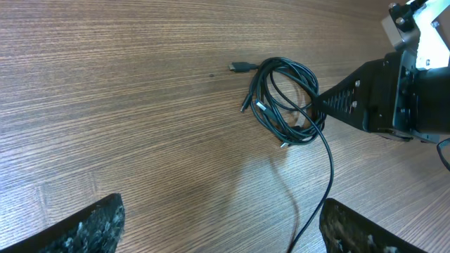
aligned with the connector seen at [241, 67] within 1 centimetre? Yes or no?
no
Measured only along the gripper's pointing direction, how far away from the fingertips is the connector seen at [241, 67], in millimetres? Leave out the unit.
226
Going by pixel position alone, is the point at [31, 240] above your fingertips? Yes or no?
no
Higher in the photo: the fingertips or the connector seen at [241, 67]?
the connector seen at [241, 67]
